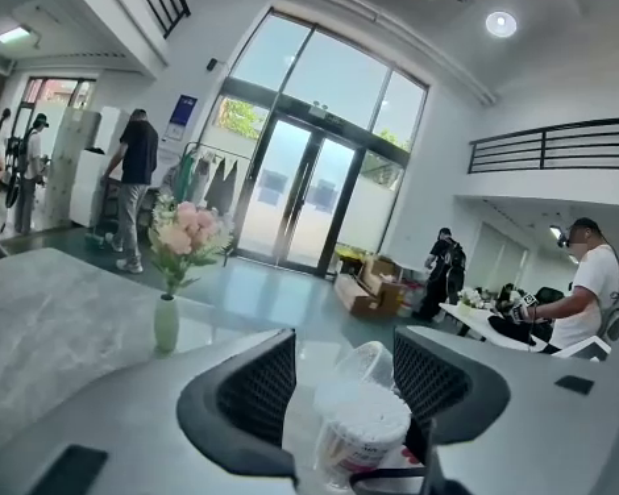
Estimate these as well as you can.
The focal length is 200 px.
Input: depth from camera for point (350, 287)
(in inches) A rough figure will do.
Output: ~105 in
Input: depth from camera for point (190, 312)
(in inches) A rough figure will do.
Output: ~21 in
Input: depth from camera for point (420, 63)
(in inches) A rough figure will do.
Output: ~100 in
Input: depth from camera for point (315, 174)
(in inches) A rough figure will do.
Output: ~121 in
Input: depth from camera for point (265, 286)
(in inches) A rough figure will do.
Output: ~100 in
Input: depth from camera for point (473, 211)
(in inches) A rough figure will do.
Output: ~132 in
